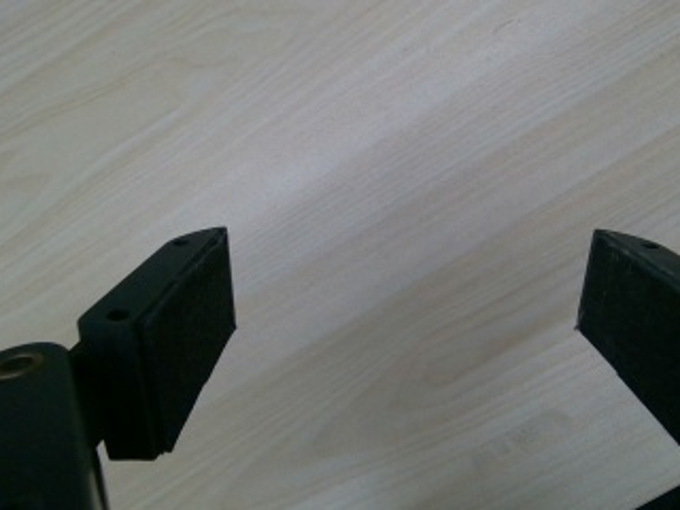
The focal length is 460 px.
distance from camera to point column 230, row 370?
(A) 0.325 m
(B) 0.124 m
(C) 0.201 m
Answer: (C)
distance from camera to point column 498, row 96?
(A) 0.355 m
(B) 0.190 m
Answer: (B)
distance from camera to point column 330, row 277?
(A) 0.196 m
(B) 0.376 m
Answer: (A)
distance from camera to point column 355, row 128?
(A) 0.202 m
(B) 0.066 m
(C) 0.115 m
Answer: (A)
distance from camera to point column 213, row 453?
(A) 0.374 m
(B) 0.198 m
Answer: (B)
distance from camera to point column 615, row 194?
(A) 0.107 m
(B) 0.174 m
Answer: (B)
